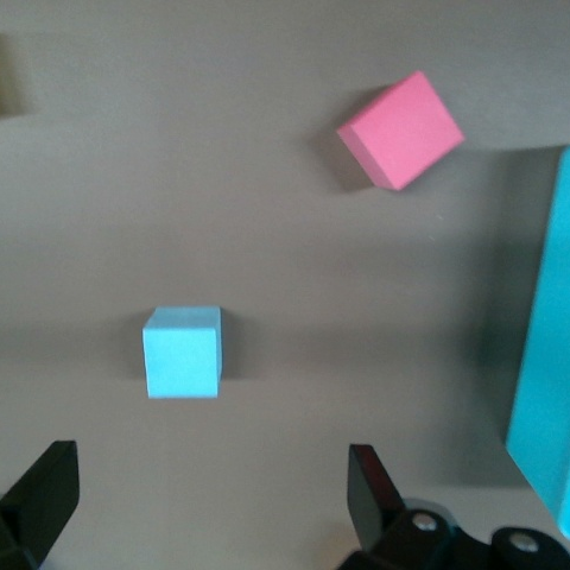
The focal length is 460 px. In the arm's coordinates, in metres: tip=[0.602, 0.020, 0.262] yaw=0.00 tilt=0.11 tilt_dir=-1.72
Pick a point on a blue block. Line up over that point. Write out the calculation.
Blue block: at (565, 444)
Spot straight below the gripper: (237, 287)
Error right in the image ≈ 0.262 m
Error up in the image ≈ -0.114 m
Image right, in the arm's axes = (cos(yaw), sin(yaw)) = (cos(0.00), sin(0.00)) = (1.000, 0.000)
Image up, in the arm's axes = (-sin(yaw), cos(yaw)) = (0.000, 1.000)
Move = error right * image right + error up * image up = 0.262 * (1.000, 0.000) + (-0.114) * (0.000, 1.000) = (0.262, -0.114) m
Goal = tip + move = (0.602, 0.020) + (0.262, -0.114) = (0.864, -0.094) m
Length of the move = sqrt(0.262^2 + (-0.114)^2) = 0.286 m
Lined up to begin with (within 0.02 m)? 0.286 >= 0.02, so no
